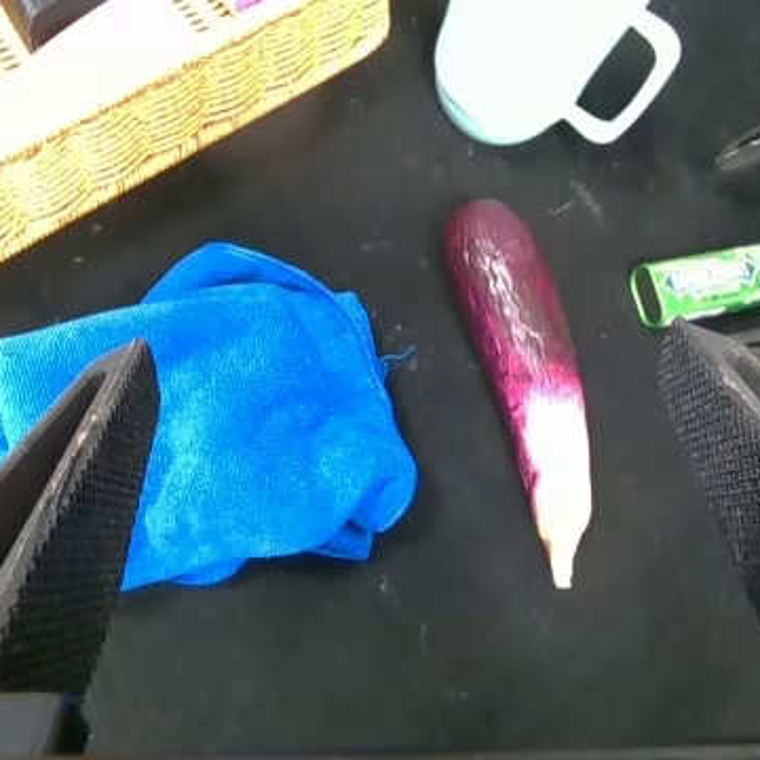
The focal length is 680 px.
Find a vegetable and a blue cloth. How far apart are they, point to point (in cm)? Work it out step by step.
Vegetable: pixel (505, 292), depth ≈ 29.3 cm
Blue cloth: pixel (279, 467), depth ≈ 25.1 cm
Difference in the image plane ≈ 11.6 cm
Depth difference = 29.3 - 25.1 = 4.2 cm
Distance = sqrt(difference in the image plane^2 + depth difference^2) = sqrt(11.6^2 + 4.2^2) = 12.3 cm
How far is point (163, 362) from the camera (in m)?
0.249
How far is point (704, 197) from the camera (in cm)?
36.1
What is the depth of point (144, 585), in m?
0.275
